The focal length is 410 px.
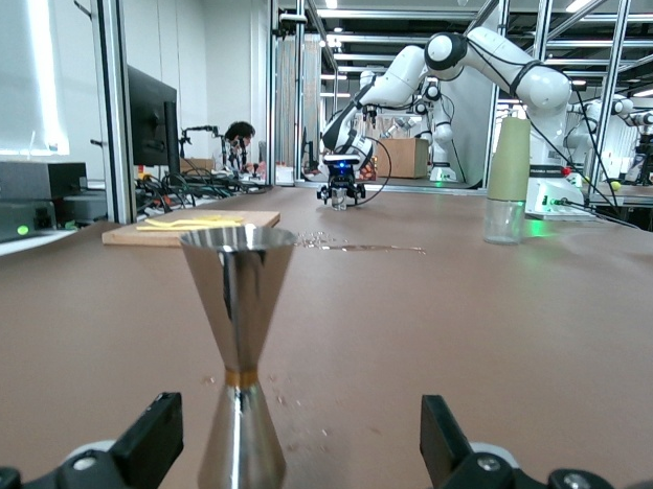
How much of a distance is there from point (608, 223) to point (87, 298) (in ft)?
4.090

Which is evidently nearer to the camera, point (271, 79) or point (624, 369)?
point (624, 369)

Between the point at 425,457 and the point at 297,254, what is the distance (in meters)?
0.498

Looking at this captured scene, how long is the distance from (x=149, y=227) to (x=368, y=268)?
38.6 centimetres

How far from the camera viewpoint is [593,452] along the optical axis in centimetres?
20.9

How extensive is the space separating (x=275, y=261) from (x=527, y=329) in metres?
0.303

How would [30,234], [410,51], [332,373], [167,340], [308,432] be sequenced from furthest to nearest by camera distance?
[410,51]
[30,234]
[167,340]
[332,373]
[308,432]

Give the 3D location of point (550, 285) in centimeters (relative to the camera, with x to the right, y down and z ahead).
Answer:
(28.4, 5.2, 50.8)

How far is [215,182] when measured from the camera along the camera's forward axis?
1.671 m

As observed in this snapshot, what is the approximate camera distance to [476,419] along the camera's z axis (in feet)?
0.768

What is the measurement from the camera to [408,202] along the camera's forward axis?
4.888ft

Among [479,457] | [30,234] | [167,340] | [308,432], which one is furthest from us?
[30,234]

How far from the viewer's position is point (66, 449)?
19.9 centimetres

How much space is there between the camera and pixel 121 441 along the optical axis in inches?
4.55

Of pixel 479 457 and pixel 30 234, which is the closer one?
pixel 479 457

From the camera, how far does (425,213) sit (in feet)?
3.901

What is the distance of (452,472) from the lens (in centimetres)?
11.0

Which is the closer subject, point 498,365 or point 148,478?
point 148,478

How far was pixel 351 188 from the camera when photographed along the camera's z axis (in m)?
1.179

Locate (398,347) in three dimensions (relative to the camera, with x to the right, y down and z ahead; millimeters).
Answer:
(58, 83, 324)

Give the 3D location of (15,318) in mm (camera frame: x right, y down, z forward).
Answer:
(-273, 65, 354)

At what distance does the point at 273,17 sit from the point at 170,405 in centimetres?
196.1

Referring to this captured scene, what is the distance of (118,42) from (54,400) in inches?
27.73
